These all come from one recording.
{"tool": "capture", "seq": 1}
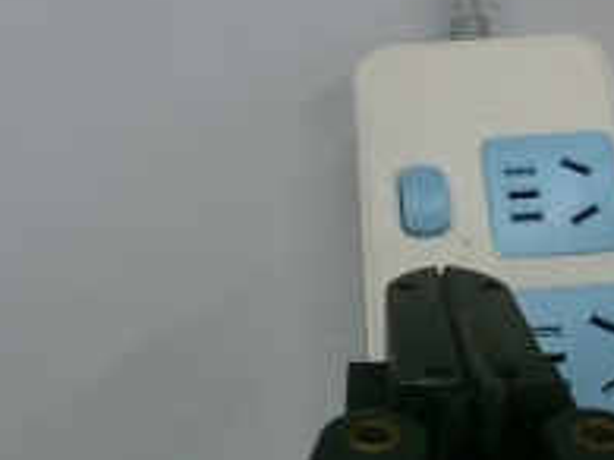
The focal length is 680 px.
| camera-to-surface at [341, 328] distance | 0.189 m. |
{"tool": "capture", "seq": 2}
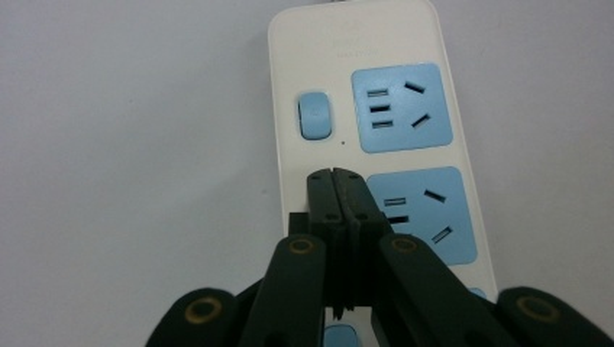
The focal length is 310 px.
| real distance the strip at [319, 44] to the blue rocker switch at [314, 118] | 0.033 m. |
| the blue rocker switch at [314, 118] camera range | 0.119 m. |
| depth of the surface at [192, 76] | 0.161 m. |
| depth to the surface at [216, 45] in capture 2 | 0.164 m. |
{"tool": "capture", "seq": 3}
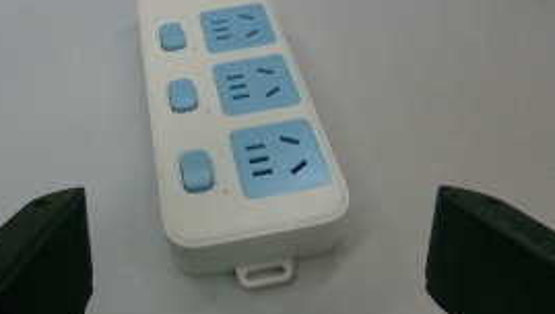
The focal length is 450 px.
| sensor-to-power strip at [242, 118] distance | 0.192 m. |
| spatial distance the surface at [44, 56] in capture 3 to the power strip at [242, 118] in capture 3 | 0.147 m. |
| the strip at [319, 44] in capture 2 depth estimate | 0.128 m. |
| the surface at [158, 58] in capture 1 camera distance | 0.240 m. |
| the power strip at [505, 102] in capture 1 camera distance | 0.180 m. |
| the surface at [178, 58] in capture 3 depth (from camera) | 0.215 m. |
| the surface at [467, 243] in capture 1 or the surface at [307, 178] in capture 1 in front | The surface at [467, 243] in capture 1. |
